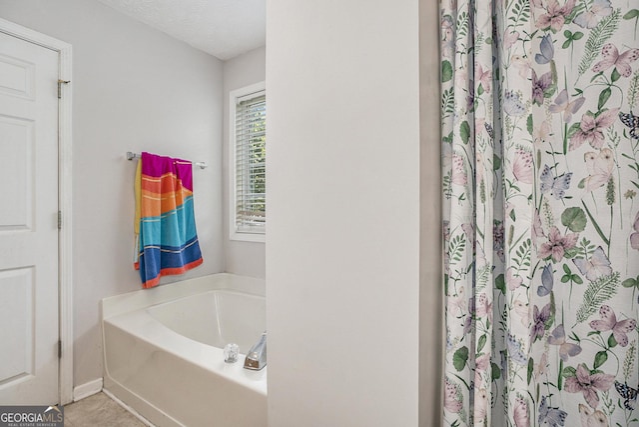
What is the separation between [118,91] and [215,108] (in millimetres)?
816

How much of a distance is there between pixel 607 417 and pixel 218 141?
9.63ft

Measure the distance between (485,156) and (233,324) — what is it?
7.94ft

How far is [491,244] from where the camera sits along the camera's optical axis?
874mm

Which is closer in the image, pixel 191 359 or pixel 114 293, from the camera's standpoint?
pixel 191 359

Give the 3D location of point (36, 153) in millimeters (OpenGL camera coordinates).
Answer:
(-1654, 350, -1880)

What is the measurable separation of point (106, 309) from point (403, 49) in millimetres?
2380

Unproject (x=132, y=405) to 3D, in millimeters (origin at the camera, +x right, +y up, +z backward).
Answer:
(-1137, -1164, -1954)

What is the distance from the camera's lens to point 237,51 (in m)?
2.79

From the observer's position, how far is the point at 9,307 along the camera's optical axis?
1.81 metres

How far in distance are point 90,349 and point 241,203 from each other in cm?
150

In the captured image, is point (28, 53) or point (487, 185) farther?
point (28, 53)

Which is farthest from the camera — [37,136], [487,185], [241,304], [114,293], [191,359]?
[241,304]

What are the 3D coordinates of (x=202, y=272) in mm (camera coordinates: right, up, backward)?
(-1026, -515, -2814)

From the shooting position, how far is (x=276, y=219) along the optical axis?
114 centimetres

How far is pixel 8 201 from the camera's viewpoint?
70.4 inches

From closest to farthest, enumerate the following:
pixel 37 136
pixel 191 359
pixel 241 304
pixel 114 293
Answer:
pixel 191 359 → pixel 37 136 → pixel 114 293 → pixel 241 304

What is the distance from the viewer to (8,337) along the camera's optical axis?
1801 mm

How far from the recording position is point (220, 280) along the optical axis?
2.92m

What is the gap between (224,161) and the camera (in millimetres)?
2979

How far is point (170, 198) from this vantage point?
2436 mm

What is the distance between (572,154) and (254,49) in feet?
8.38

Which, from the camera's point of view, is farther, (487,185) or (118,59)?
(118,59)
